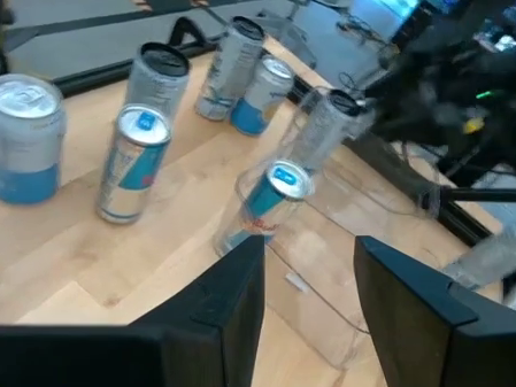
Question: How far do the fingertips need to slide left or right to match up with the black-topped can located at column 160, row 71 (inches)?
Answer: 5.0 inches left

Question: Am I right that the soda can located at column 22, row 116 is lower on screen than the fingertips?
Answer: no

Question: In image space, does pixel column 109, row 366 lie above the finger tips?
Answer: no

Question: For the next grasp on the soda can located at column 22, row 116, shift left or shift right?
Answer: left

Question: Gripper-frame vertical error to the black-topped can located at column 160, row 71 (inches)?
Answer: 1.5 inches up

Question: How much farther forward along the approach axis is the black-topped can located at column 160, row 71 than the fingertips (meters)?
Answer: 0.294 meters

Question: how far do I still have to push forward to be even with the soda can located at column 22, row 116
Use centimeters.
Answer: 20.9 centimeters

